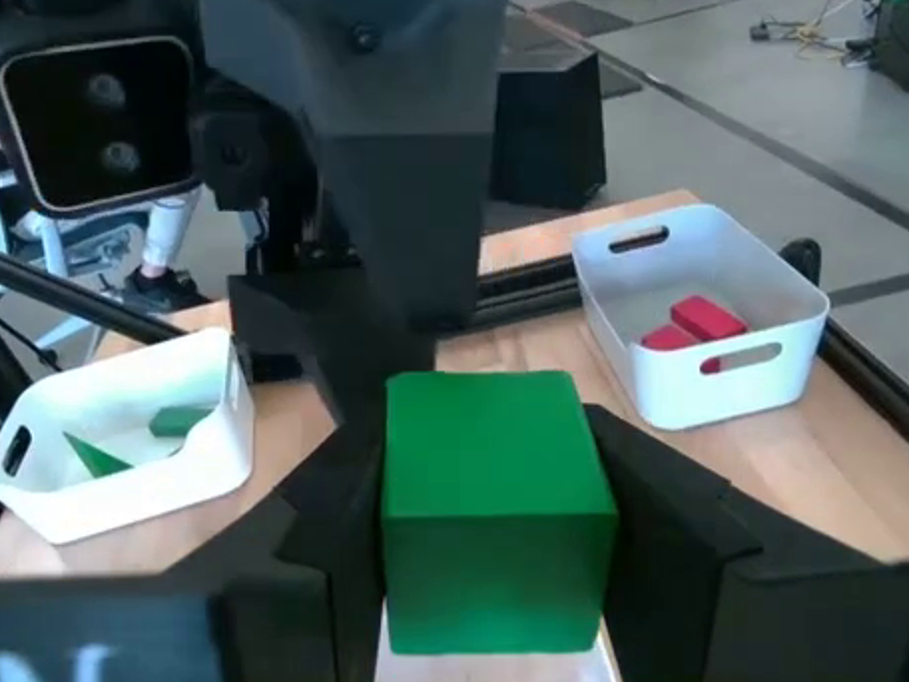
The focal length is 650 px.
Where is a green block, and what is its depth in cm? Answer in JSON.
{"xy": [497, 513], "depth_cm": 8.1}
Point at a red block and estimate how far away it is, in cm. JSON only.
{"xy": [700, 318], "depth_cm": 56.1}
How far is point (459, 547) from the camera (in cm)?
8.3
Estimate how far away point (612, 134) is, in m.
3.078
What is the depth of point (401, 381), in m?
0.104
